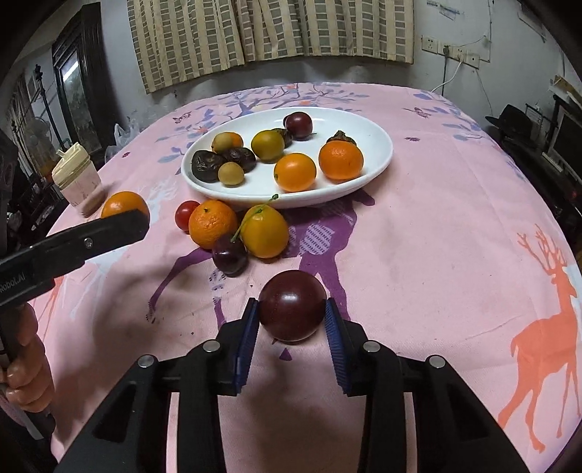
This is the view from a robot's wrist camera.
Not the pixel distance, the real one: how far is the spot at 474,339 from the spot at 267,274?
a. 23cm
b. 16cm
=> b.
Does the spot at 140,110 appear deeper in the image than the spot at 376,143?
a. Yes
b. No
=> a.
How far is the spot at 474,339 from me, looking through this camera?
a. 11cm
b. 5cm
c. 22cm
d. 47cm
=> a.
